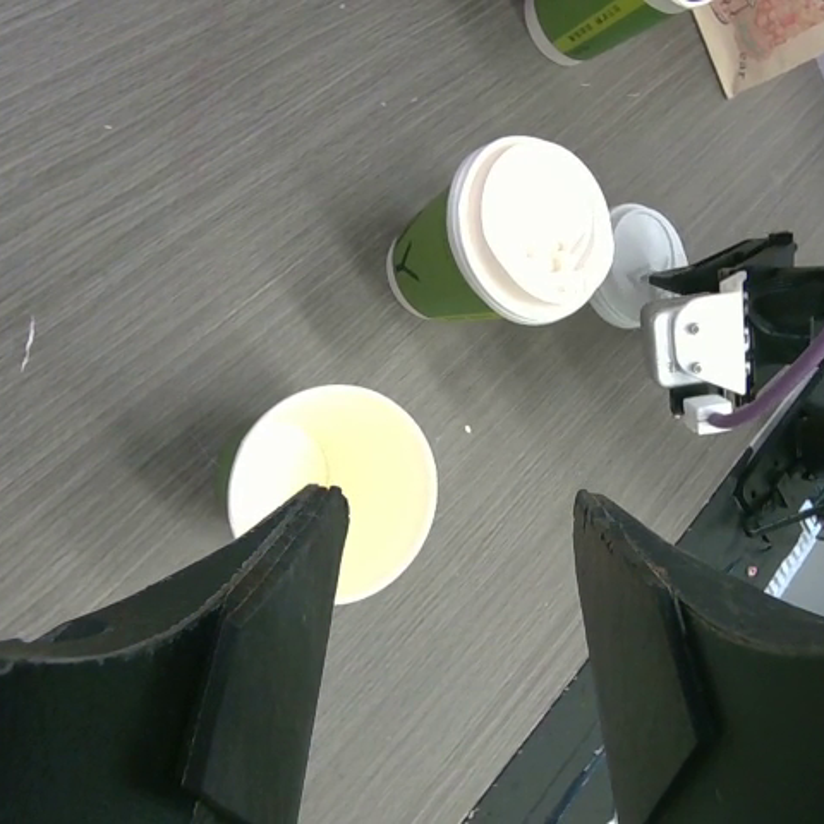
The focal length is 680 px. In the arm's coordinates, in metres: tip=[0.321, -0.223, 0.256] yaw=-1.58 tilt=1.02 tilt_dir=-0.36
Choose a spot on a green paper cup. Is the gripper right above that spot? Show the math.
Green paper cup: pixel (512, 244)
Spot straight below the gripper: (236, 470)
Error right in the picture ≈ 0.094 m
Error up in the picture ≈ 0.102 m
Picture right, in the arm's axes = (cos(yaw), sin(yaw)) = (cos(-1.58), sin(-1.58)) = (-0.009, -1.000)
Picture up, in the arm's axes = (-sin(yaw), cos(yaw)) = (1.000, -0.009)
Move = error right × picture right + error up × picture up = 0.094 × (-0.009, -1.000) + 0.102 × (1.000, -0.009) = (0.101, -0.095) m
New position = tip + move = (0.321, -0.223) + (0.101, -0.095) = (0.422, -0.318) m
Distance to move = √(0.101² + (-0.095)²) = 0.139 m
Lined up (within 0.02 m)? 0.139 ≥ 0.02, so no
